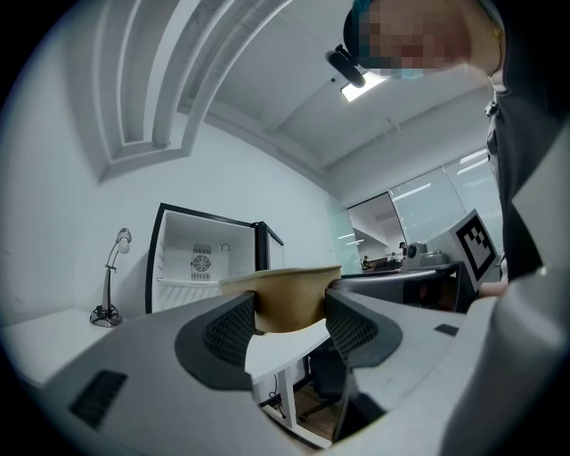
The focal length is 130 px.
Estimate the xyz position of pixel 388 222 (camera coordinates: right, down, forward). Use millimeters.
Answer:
(2025, -74, 2279)

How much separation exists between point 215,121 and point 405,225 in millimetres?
3104

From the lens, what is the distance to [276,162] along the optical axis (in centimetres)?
162.1

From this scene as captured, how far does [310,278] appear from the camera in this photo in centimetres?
9.2

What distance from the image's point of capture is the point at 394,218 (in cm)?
215.8

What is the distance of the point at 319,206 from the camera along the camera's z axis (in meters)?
1.988

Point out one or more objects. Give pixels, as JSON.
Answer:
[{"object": "small desk lamp", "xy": [107, 292]}]

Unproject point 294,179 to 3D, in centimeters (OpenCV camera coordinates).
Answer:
(11.1, -63.2, 176.2)

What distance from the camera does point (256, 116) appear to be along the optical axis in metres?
1.724

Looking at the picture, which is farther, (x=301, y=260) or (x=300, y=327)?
(x=301, y=260)

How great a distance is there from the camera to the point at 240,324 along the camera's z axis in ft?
0.227

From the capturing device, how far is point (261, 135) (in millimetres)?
1774

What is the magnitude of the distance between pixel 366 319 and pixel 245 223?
0.597m

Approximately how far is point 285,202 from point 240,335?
143.6cm

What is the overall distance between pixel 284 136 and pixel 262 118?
550 mm

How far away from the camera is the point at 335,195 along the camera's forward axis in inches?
110.48

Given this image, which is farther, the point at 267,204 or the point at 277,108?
the point at 277,108

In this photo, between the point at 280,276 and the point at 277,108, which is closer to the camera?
the point at 280,276
